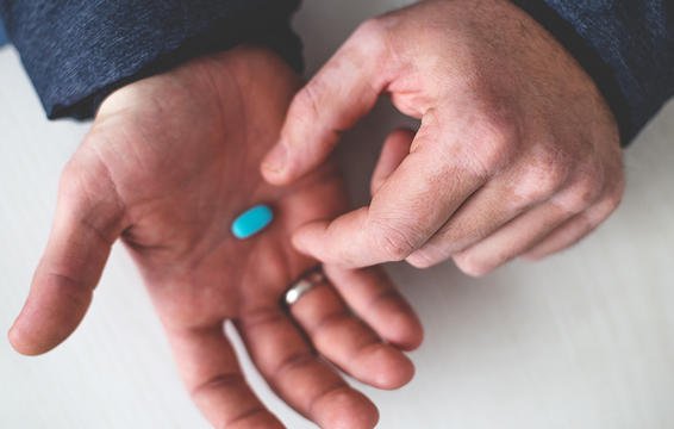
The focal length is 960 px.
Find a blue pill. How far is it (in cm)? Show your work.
Location: (253, 222)
Edges: (233, 234), (270, 209)
Span in the image = √((270 - 233)² + (234 - 209)²) = 45 px
True span ≈ 1.8 cm
Distance = focal length · true span / span in the image = 960 · 1.8 / 45 = 38.4 cm
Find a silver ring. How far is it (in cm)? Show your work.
Location: (303, 286)
Edges: (285, 300), (322, 272)
Span in the image = √((322 - 285)² + (300 - 272)²) = 46 px
True span ≈ 1.9 cm
Distance = focal length · true span / span in the image = 960 · 1.9 / 46 = 39.7 cm
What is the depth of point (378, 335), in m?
0.384
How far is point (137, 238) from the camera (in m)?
0.356
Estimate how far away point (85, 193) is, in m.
0.332
